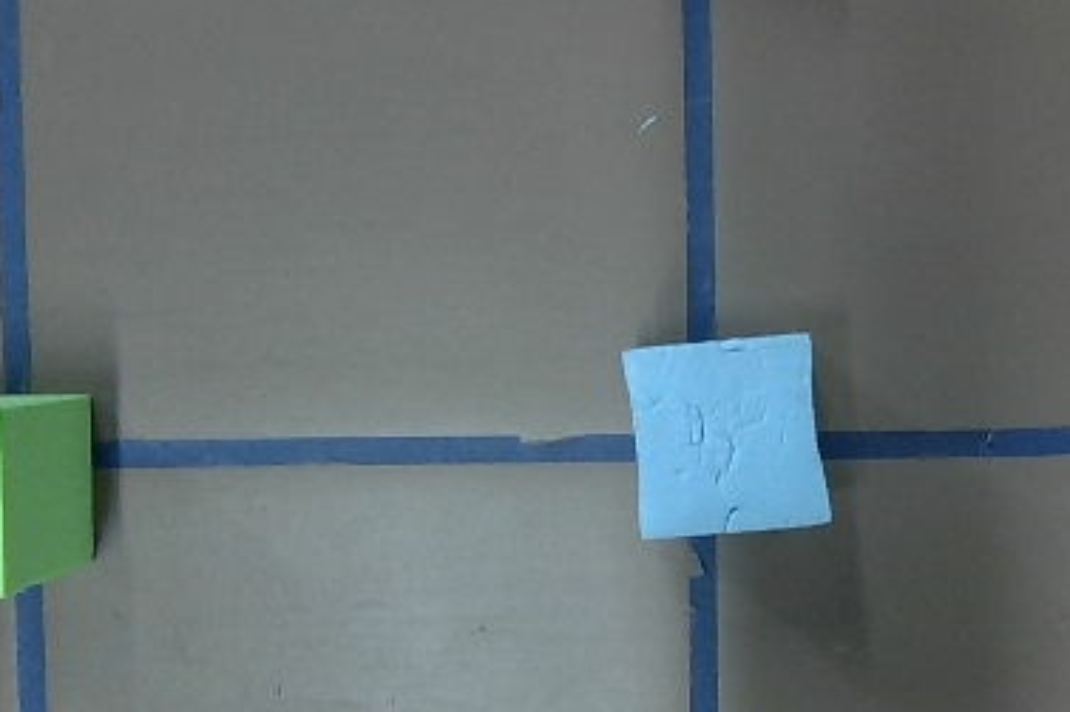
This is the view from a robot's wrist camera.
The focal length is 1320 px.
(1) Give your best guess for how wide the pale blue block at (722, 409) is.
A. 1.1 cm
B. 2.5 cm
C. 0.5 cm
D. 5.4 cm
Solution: D
